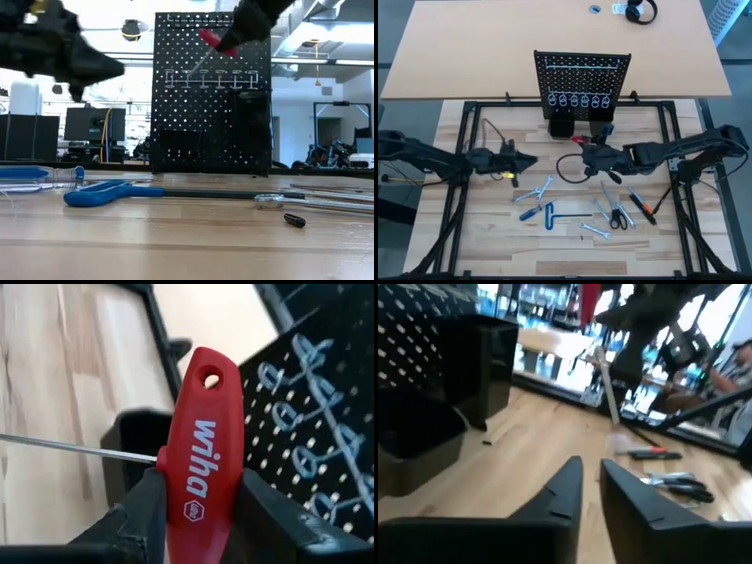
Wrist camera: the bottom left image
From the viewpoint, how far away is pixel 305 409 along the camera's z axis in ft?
0.943

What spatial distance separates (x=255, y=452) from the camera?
1.043ft

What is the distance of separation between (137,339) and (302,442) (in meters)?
0.362

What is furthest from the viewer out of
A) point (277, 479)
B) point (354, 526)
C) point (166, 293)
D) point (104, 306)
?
point (166, 293)

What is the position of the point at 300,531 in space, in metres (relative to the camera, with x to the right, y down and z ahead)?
(0.023, 0.022, 0.064)

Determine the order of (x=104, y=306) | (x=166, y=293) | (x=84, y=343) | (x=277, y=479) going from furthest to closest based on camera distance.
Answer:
1. (x=166, y=293)
2. (x=104, y=306)
3. (x=84, y=343)
4. (x=277, y=479)

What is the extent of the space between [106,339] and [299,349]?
307 millimetres

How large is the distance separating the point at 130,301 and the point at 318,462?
1.517 feet

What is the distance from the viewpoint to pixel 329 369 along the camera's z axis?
0.277 metres

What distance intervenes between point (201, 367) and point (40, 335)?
368mm

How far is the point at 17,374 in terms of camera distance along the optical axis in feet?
1.133

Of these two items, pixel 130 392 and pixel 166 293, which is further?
pixel 166 293

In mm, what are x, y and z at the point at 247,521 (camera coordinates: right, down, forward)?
(17, 27, 87)

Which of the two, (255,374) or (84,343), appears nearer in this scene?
(255,374)

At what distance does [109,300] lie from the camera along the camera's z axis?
53.7cm

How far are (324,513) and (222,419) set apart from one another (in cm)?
21.7

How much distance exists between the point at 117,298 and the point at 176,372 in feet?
0.571

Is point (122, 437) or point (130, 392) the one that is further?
point (130, 392)

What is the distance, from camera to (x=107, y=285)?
555 mm

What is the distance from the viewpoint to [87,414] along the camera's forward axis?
39.2 centimetres

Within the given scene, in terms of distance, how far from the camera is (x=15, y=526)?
0.272 meters

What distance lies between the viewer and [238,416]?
9.7 cm

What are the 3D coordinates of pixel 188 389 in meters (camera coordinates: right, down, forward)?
(0.000, -0.011, 0.098)
